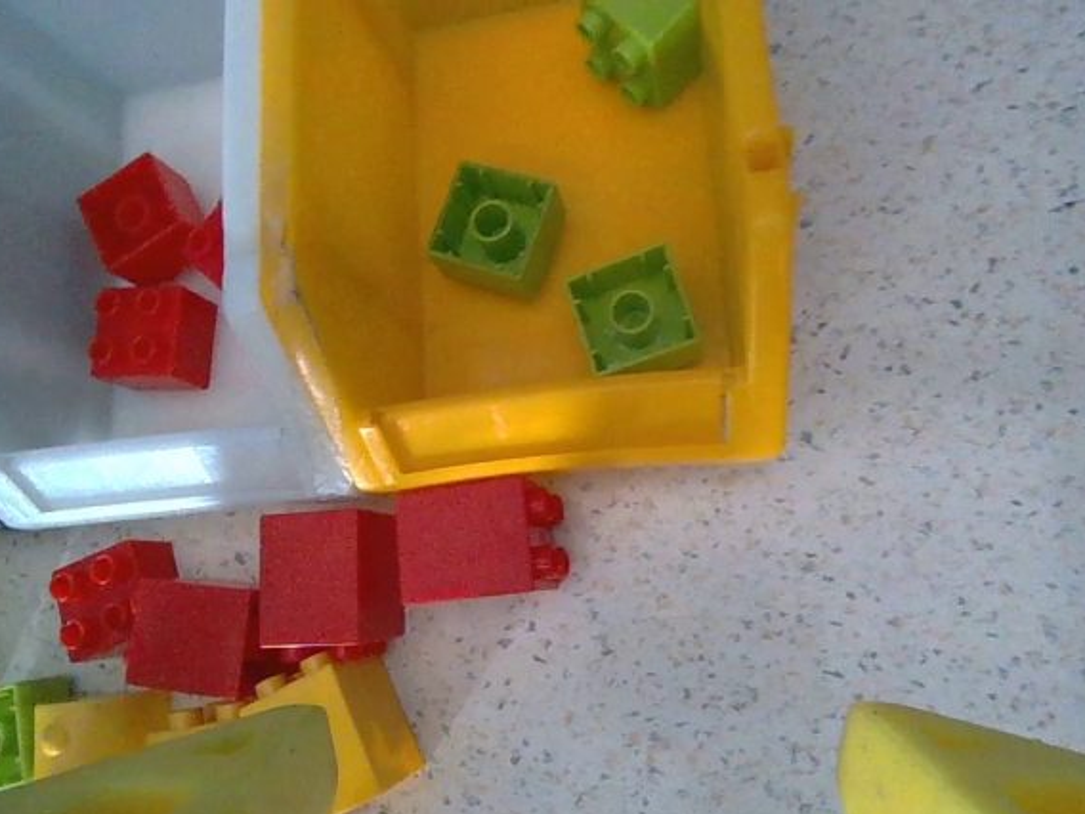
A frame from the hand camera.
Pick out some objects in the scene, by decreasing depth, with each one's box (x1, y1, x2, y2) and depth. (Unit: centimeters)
- red toy brick: [78, 153, 202, 285], 25.0 cm
- red toy brick: [185, 201, 223, 289], 24.9 cm
- red toy brick: [90, 285, 218, 390], 24.6 cm
- yellow plastic bin: [258, 0, 797, 491], 23.9 cm
- red toy brick: [50, 541, 178, 663], 23.9 cm
- green toy brick: [430, 162, 565, 298], 23.6 cm
- yellow toy brick: [34, 692, 170, 780], 22.4 cm
- green toy brick: [567, 246, 703, 376], 22.2 cm
- red toy brick: [126, 581, 279, 699], 21.9 cm
- green toy brick: [579, 0, 703, 109], 21.6 cm
- red toy brick: [260, 510, 405, 648], 21.2 cm
- red toy brick: [397, 476, 569, 604], 20.5 cm

